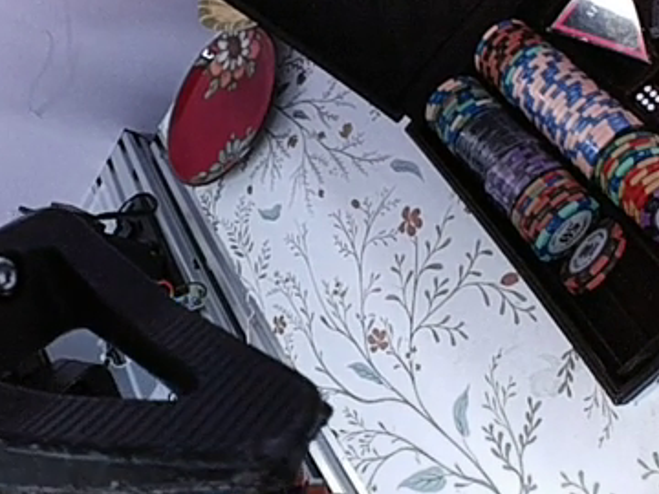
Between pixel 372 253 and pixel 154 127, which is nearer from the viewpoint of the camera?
pixel 372 253

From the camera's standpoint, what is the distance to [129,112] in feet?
2.29

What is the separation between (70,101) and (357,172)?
40.0 cm

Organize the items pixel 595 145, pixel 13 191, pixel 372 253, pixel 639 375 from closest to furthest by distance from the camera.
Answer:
pixel 639 375 → pixel 595 145 → pixel 372 253 → pixel 13 191

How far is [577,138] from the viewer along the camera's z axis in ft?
0.91

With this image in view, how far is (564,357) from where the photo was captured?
0.30 m

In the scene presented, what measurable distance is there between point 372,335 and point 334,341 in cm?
3.3

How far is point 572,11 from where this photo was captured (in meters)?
0.31

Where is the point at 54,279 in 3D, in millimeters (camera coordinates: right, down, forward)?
(-49, 6, 104)

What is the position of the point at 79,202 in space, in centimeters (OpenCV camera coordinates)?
(-31.9, -5.6, 75.3)

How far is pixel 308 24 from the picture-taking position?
1.086 feet

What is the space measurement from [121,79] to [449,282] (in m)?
0.48

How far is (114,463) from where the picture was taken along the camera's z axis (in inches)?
2.56

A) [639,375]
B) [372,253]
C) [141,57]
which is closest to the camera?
[639,375]

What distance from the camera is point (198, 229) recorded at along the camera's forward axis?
54.4 cm

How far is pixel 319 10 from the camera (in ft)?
1.08

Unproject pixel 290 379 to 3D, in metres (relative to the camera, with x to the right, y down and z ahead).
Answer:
(-0.005, 0.017, 0.077)

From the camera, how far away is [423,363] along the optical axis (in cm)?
36.2

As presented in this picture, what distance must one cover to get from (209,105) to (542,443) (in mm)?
423

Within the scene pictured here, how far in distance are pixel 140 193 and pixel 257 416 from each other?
0.59 m

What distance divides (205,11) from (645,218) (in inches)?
18.66

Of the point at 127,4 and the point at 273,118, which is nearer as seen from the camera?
the point at 273,118

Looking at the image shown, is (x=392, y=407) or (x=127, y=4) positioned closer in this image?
(x=392, y=407)
